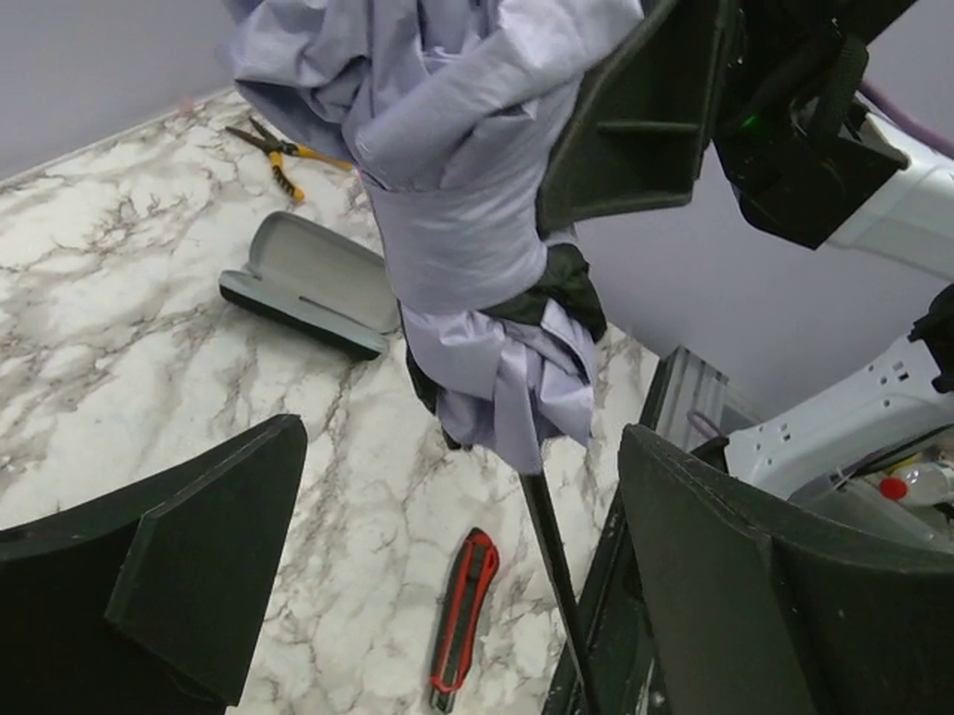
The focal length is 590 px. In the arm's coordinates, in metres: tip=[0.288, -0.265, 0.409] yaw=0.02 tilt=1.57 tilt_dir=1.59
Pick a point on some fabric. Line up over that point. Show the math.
Fabric: pixel (444, 97)
Going straight down, the gripper lands at: (261, 702)
Offset right in the image ≈ -0.031 m (measured in the arm's xy plane; from this camera angle, the point appears right of the landing spot)
Offset up in the image ≈ 0.021 m
Image right, in the arm's axes = (cos(yaw), sin(yaw)) = (cos(0.02), sin(0.02)) = (1.000, 0.020)
Image up, in the arm's axes = (-sin(yaw), cos(yaw)) = (-0.020, 1.000)
Move = offset right * image right + offset up * image up = -0.031 * (1.000, 0.020) + 0.021 * (-0.020, 1.000) = (-0.031, 0.020) m
New position = tip + move = (0.288, -0.265) + (-0.031, 0.020) = (0.257, -0.245) m
Distance to move = sqrt((-0.031)^2 + 0.020^2) = 0.037 m
Lined up before moving (within 0.02 m)? 0.037 >= 0.02, so no
